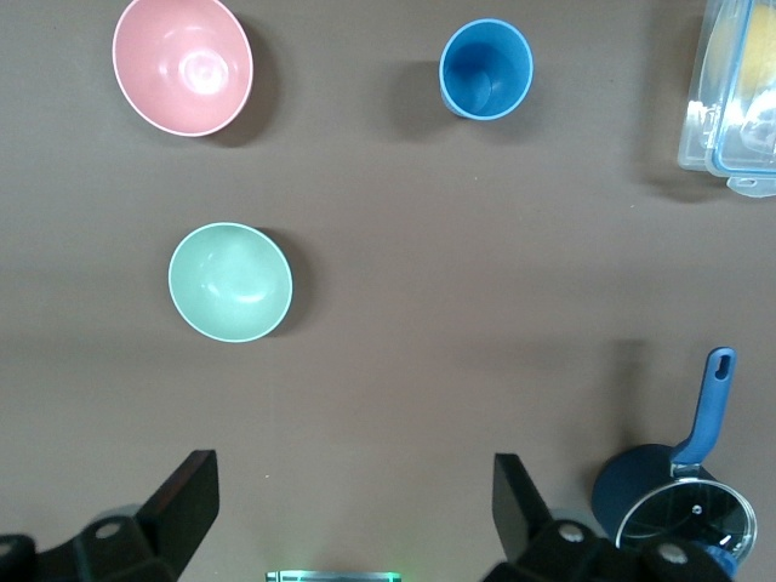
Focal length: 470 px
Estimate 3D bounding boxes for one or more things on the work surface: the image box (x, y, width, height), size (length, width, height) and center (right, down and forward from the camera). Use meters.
- blue cup: [439, 18, 95, 102], [0.072, 0.065, 0.081], [0.082, -0.188, 0.411] m
- green bowl: [169, 222, 123, 121], [0.121, 0.120, 0.019], [-0.162, -0.008, 0.491] m

